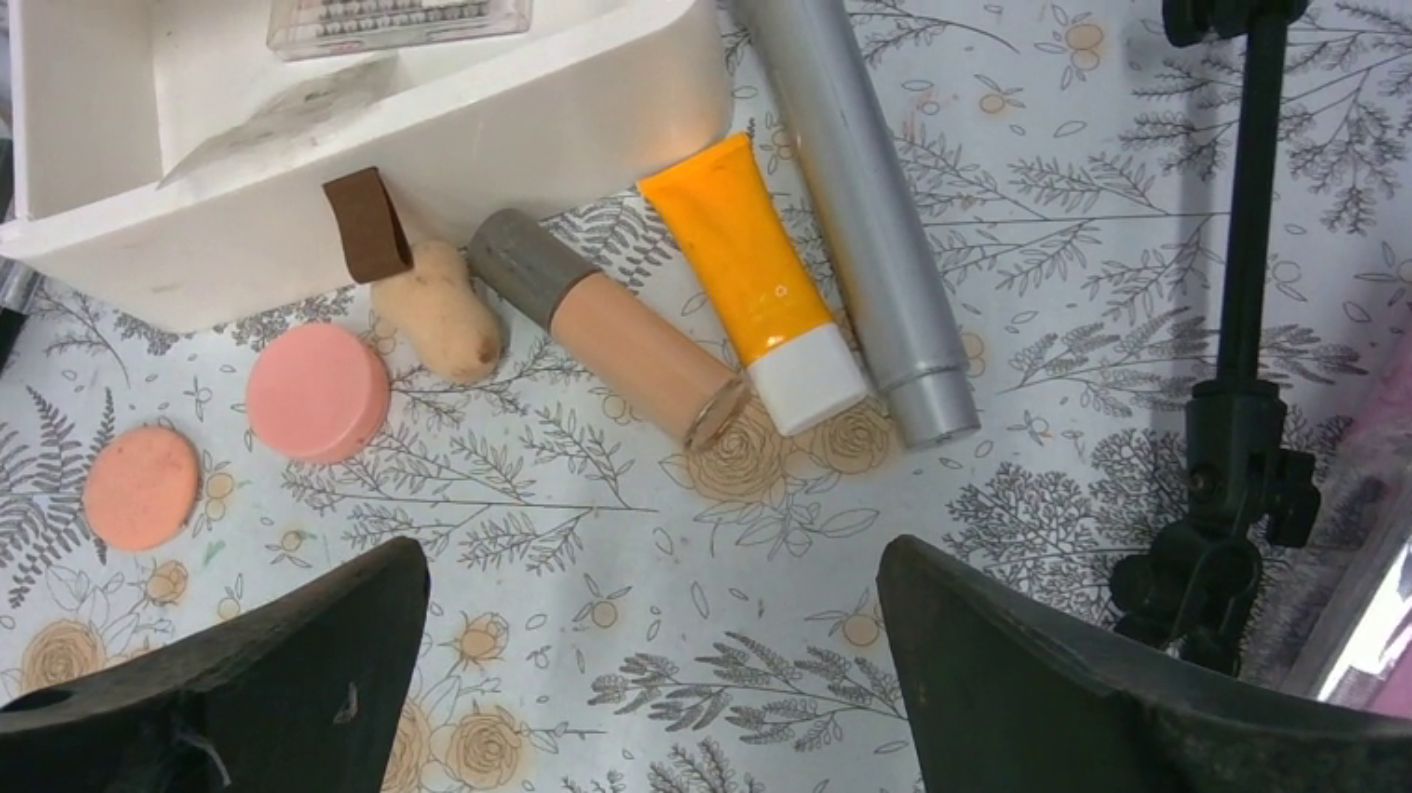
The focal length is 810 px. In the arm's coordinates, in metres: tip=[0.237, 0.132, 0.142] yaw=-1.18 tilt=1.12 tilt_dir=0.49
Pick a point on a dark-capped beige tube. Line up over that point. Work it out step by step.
Dark-capped beige tube: at (667, 376)
Spot straight below the gripper: (736, 598)
Gap right in the image ≈ -0.019 m
Gap up in the image ≈ 0.073 m
Image right, in the arm's axes = (cos(yaw), sin(yaw)) = (cos(-1.18), sin(-1.18)) = (0.381, -0.925)
Image up, in the arm's axes = (-sin(yaw), cos(yaw)) = (0.925, 0.381)
Move = gap right × image right + gap up × image up = -0.019 × (0.381, -0.925) + 0.073 × (0.925, 0.381) = (0.060, 0.045) m
New position = tip + move = (0.237, 0.132) + (0.060, 0.045) = (0.297, 0.177) m
Length of the move = √(0.060² + 0.045²) = 0.075 m
Lined up before moving (within 0.02 m)? 0.075 ≥ 0.02, so no
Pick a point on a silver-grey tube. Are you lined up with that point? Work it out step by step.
Silver-grey tube: at (803, 38)
Spot straight below the gripper: (736, 598)
Gap right in the image ≈ 0.033 m
Gap up in the image ≈ 0.193 m
Image right, in the arm's axes = (cos(yaw), sin(yaw)) = (cos(-1.18), sin(-1.18)) = (0.381, -0.925)
Image up, in the arm's axes = (-sin(yaw), cos(yaw)) = (0.925, 0.381)
Move = gap right × image right + gap up × image up = 0.033 × (0.381, -0.925) + 0.193 × (0.925, 0.381) = (0.191, 0.043) m
New position = tip + move = (0.237, 0.132) + (0.191, 0.043) = (0.428, 0.175) m
Length of the move = √(0.191² + 0.043²) = 0.196 m
Lined up (within 0.02 m)? 0.196 ≥ 0.02, so no
